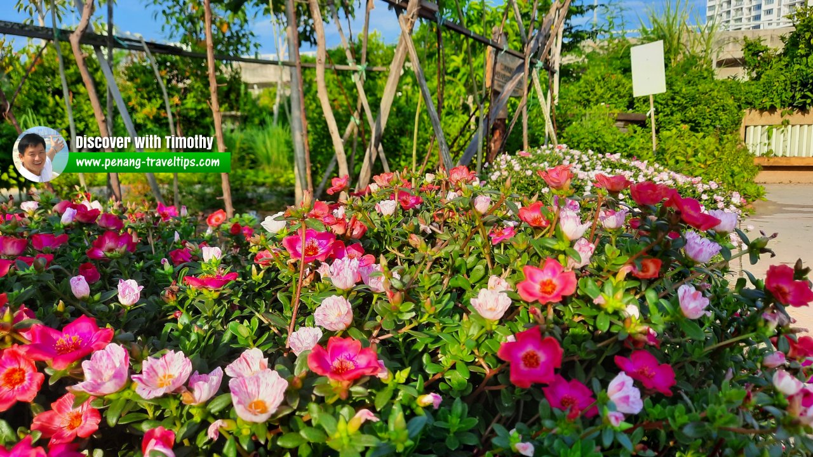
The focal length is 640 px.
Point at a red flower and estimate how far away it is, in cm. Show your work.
Location: (67, 341)
Edges: (25, 350), (112, 332)
Apparent size = sqrt((112 - 25)^2 + (350 - 332)^2) = 89 px
True size ≈ 4.8 cm
Depth = focal length * true size / apparent size = 640 * 4.8 / 89 = 34.5 cm
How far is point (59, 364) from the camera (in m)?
0.337
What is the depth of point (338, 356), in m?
0.340
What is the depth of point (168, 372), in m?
0.332
